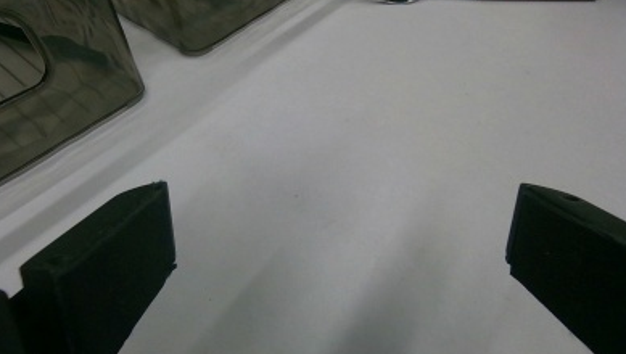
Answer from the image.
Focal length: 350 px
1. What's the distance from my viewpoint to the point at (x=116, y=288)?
Around 6.5 cm
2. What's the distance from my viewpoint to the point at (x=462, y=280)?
Around 13.5 cm
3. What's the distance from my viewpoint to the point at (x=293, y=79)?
Around 19.0 cm
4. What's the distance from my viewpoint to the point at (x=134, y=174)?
Around 15.0 cm
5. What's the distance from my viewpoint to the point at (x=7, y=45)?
Around 18.2 cm
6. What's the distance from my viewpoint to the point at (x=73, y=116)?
Around 15.0 cm
